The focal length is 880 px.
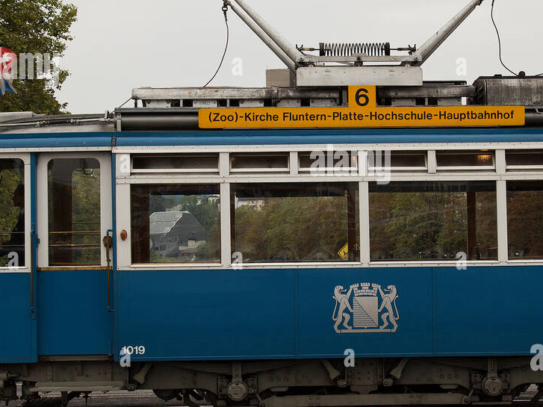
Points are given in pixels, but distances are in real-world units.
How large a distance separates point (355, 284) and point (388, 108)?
1922 millimetres

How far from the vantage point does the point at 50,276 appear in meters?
9.49

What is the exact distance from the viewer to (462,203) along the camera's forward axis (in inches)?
362

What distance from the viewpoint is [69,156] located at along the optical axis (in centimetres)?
959

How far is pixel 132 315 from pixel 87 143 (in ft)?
6.19

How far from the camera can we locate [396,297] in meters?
9.14

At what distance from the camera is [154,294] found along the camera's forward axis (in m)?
9.28

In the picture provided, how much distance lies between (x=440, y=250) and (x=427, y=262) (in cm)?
19

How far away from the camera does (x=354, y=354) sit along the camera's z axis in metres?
9.14

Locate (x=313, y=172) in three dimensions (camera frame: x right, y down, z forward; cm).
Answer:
(44, -32, 922)

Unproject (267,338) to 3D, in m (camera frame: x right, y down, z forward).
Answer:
(-0.04, 1.41, 9.20)

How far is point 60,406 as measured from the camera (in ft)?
33.1

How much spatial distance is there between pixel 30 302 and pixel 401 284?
3.86m

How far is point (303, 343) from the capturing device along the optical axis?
361 inches

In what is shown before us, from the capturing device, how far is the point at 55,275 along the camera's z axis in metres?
9.50

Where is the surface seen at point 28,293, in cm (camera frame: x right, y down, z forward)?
(-253, 94, 942)

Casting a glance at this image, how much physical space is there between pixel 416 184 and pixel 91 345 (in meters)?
3.81

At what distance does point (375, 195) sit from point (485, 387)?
2.37 meters
